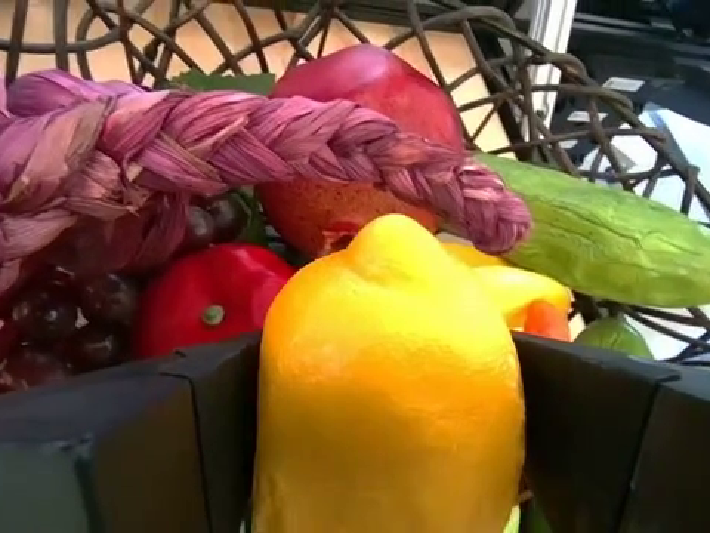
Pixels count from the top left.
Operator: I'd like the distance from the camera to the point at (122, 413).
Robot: Around 1.8 in
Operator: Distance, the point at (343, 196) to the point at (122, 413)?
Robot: Around 4.7 in
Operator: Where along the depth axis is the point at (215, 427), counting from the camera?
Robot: Around 2.7 in
